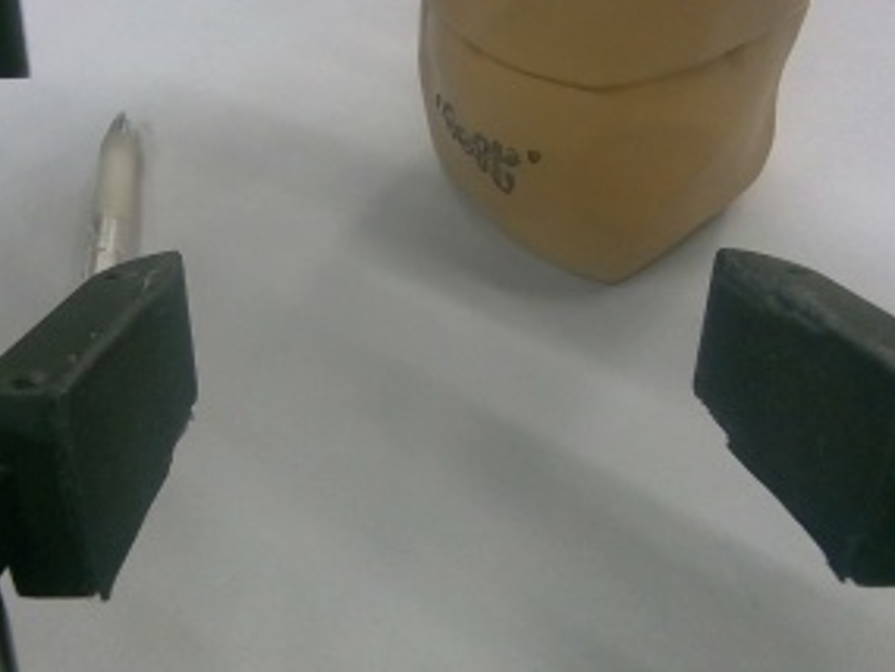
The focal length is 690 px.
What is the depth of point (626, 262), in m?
0.153
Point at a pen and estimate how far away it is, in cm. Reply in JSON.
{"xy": [117, 152], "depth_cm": 21.8}
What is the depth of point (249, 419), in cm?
16.0
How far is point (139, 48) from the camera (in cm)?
27.0
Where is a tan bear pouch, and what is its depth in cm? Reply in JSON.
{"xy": [601, 86], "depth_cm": 11.7}
